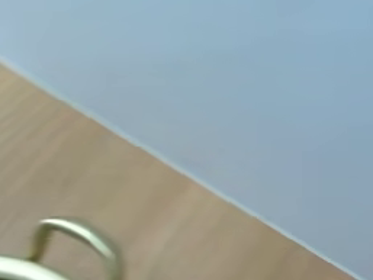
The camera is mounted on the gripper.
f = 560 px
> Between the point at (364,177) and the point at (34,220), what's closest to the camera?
The point at (364,177)
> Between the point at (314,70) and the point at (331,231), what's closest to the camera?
The point at (314,70)
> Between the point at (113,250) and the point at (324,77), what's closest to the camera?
The point at (324,77)
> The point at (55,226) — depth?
About 292 mm
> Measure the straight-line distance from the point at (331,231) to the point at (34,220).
About 198 mm
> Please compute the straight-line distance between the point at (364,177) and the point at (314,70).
About 67 mm
